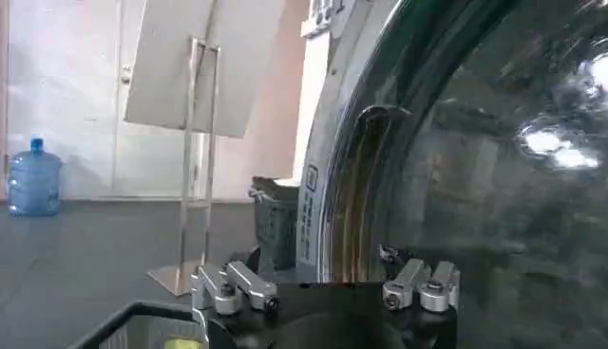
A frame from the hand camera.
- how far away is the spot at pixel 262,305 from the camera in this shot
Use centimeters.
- 12.9 cm.
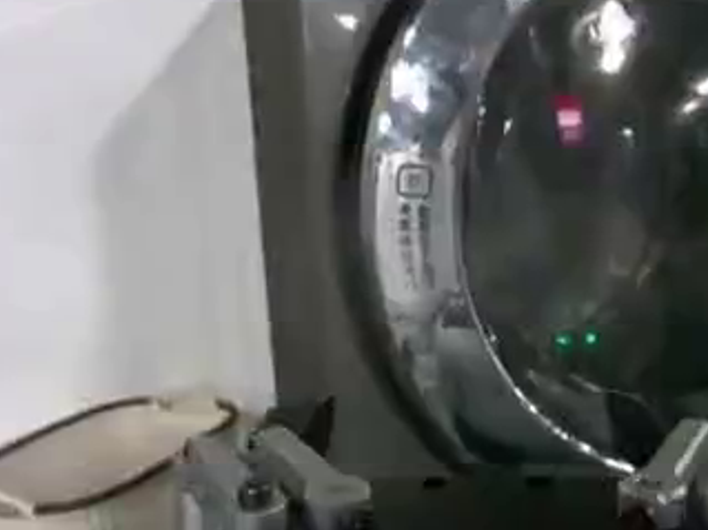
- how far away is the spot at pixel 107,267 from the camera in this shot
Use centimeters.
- 136.1 cm.
